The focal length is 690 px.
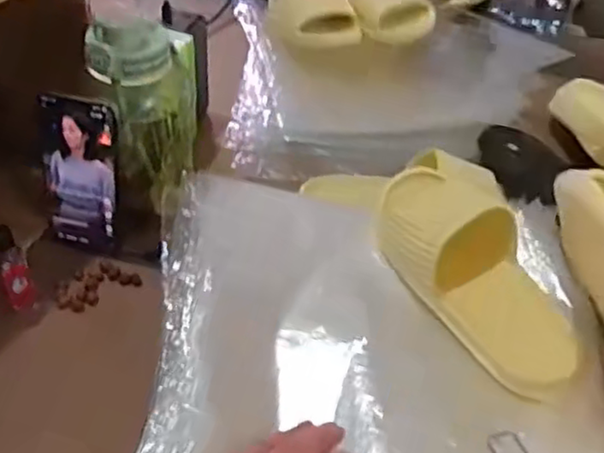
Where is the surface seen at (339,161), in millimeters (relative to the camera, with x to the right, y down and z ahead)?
(45, -78, 831)

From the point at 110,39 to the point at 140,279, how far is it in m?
0.222

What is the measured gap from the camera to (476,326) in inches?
22.68

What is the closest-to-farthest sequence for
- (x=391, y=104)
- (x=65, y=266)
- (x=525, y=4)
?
(x=65, y=266) → (x=391, y=104) → (x=525, y=4)

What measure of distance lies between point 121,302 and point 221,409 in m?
0.178

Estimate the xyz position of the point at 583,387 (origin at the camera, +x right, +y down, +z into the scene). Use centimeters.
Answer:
(22.0, 12.6, 54.3)

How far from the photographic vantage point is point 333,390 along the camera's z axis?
0.531m

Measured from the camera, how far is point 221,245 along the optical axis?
0.585 metres

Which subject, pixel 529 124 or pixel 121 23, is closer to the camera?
pixel 121 23

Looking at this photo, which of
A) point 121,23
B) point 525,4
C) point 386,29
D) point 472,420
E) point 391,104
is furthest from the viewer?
point 525,4

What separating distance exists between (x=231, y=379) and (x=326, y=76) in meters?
0.591

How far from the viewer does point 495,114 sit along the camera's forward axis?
0.947 metres

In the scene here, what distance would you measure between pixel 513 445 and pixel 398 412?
8.5cm

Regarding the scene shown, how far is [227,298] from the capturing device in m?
0.563

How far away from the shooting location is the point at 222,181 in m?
0.625

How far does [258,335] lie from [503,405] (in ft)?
0.644

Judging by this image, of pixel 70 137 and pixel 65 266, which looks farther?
pixel 65 266

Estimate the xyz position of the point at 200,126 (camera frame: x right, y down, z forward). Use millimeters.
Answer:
(-122, -120, 824)

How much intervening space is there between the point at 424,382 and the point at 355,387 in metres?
0.054

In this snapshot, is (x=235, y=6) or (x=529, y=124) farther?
(x=235, y=6)

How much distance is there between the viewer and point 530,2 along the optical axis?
120.8cm

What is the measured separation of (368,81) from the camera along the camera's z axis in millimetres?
1020

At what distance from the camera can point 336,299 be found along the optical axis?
1.898 ft
